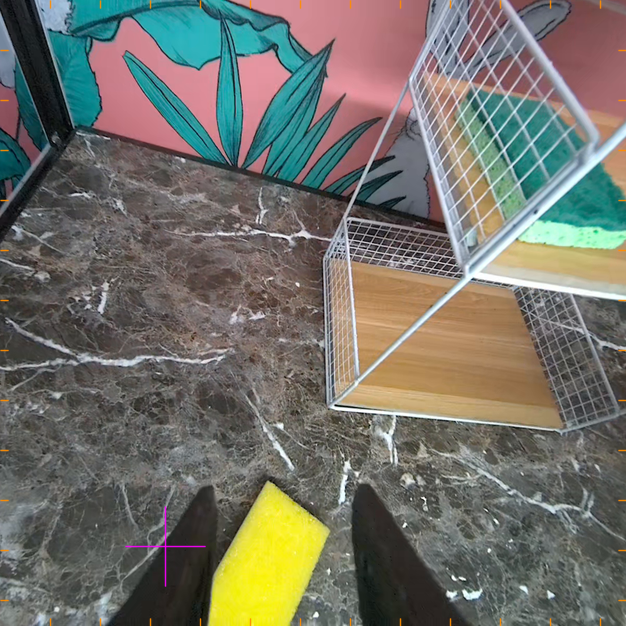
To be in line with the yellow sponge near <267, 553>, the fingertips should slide 0.010 m to the left.
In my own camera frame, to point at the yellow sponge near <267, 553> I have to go down.
